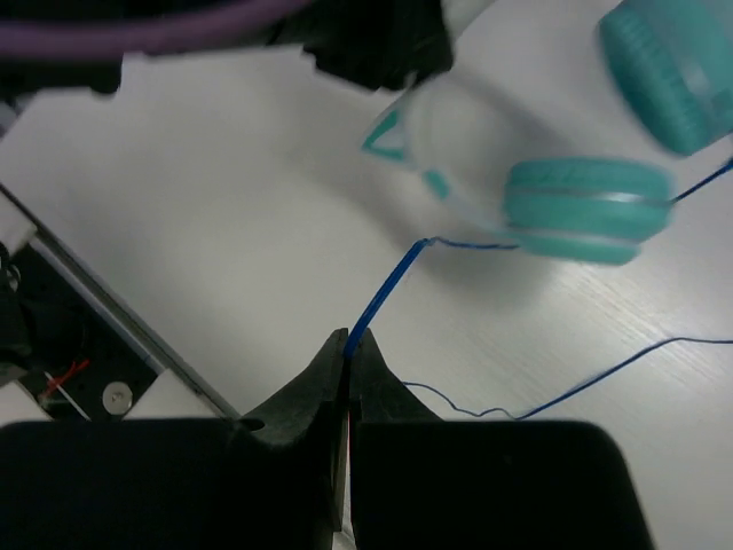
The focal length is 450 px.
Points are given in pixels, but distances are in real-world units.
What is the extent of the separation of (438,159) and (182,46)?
0.268 m

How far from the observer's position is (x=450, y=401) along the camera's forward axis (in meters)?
0.370

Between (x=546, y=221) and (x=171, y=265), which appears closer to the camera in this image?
(x=546, y=221)

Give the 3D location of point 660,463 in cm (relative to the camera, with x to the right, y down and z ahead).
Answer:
(22.2, 14.1, 34.1)

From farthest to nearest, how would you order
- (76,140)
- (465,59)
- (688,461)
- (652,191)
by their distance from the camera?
(76,140), (465,59), (688,461), (652,191)

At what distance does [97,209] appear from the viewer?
0.442 metres

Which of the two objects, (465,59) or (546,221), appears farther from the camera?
(465,59)

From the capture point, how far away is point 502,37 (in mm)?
399

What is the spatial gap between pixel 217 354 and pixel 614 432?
1.101ft

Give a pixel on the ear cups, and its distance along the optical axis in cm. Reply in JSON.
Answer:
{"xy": [586, 213], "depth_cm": 20.4}

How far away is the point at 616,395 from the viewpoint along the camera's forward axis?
351 mm

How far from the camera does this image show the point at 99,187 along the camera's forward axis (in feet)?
1.458

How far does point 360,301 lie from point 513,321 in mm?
128

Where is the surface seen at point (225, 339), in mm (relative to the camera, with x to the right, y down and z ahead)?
(-129, 55, 405)

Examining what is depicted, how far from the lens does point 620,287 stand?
360mm

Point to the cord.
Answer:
[377,300]

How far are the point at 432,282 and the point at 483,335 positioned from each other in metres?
0.061

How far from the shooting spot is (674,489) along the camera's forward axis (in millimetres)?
337

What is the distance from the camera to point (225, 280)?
41.2 cm
